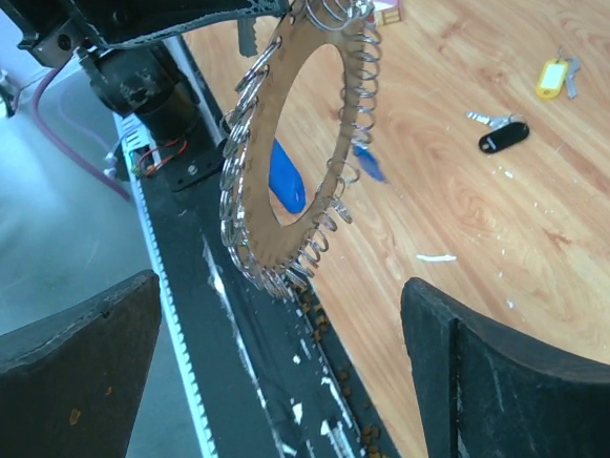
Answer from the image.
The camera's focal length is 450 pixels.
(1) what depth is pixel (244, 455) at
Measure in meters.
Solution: about 0.374 meters
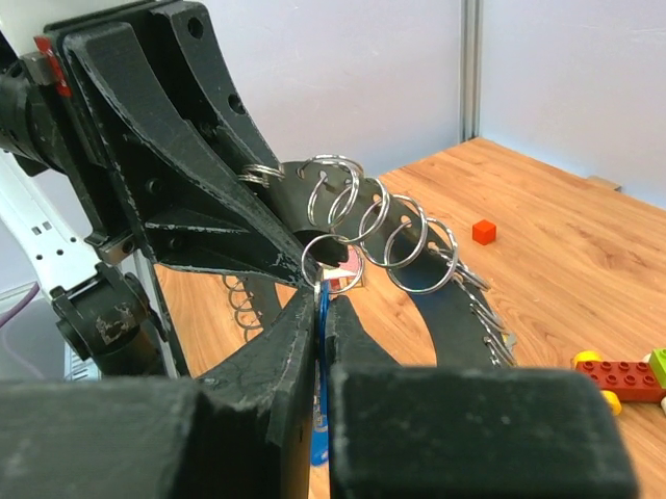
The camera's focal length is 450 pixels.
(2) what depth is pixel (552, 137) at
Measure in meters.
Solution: about 0.810 meters
